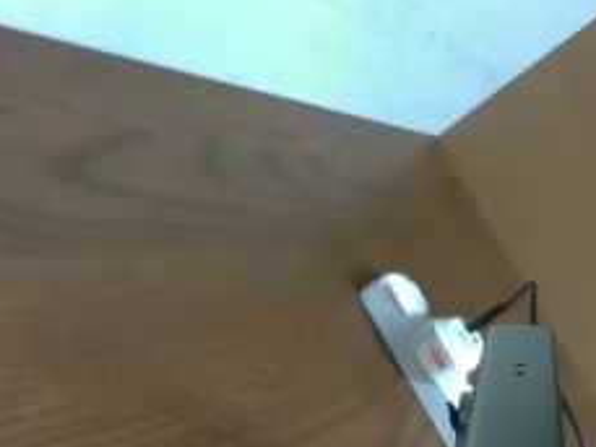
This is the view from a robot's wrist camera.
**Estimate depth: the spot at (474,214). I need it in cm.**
110.8 centimetres

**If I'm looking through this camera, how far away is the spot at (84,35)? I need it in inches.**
24.4 inches

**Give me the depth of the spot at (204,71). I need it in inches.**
28.8 inches

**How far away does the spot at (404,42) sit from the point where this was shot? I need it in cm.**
85.4 centimetres

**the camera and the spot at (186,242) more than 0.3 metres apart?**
yes

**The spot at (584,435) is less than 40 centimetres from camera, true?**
no

